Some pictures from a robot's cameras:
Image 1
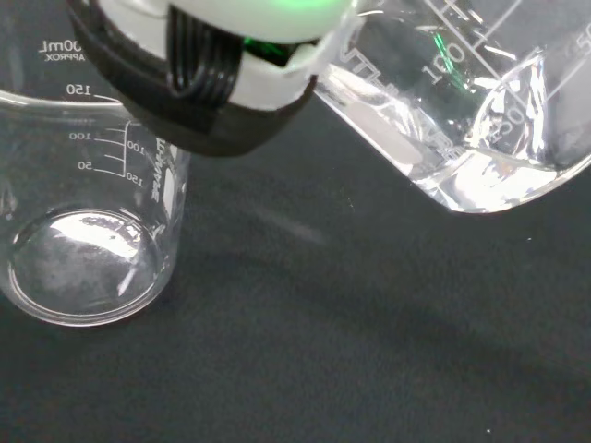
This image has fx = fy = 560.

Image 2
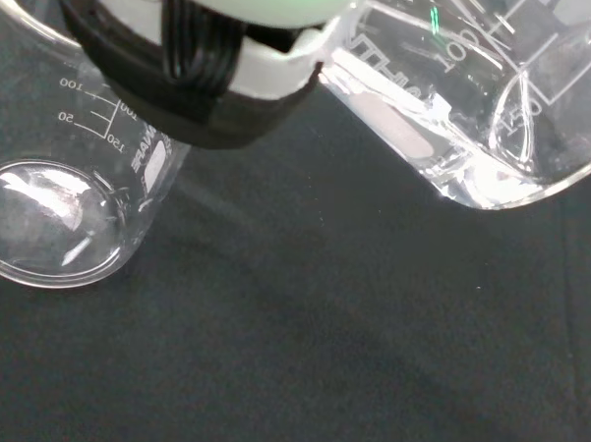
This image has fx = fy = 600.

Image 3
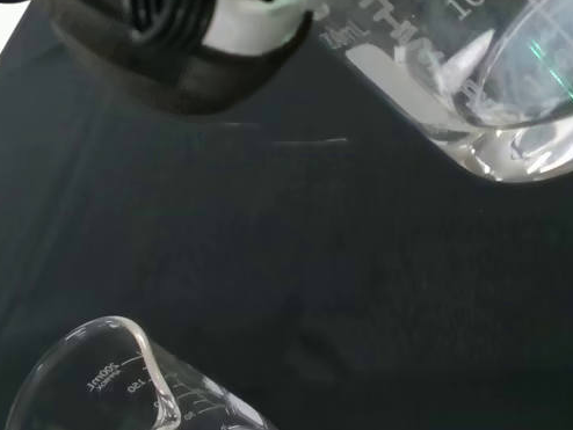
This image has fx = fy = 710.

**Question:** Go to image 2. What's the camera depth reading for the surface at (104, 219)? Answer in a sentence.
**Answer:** The surface at (104, 219) is at a depth of 223 mm.

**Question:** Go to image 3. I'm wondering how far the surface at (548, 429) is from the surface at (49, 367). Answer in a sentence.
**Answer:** The 3D distance between the surface at (49, 367) and the surface at (548, 429) comes to 188 mm.

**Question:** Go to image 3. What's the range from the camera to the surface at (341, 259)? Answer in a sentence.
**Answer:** Along the camera's viewing axis, the surface at (341, 259) is 360 mm out.

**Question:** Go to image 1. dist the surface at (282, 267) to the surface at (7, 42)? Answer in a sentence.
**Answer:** As the crow flies, the surface at (282, 267) to the surface at (7, 42) is 129 mm.

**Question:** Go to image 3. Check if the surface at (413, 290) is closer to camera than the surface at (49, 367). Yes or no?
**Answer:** no

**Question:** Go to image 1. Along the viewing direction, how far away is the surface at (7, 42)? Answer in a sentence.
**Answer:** The surface at (7, 42) has a depth from the camera of 170 mm.

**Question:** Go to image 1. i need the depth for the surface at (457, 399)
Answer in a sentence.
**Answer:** The surface at (457, 399) sits 218 mm from the camera.

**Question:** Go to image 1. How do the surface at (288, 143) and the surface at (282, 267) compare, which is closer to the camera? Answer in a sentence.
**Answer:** Comparing how far the surface at (288, 143) and the surface at (282, 267) are from the camera, the nearer is the surface at (282, 267).

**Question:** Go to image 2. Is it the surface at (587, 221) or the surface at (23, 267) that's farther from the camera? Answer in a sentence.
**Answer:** In terms of distance to the camera, between the surface at (587, 221) and the surface at (23, 267) the larger belongs to the surface at (587, 221).

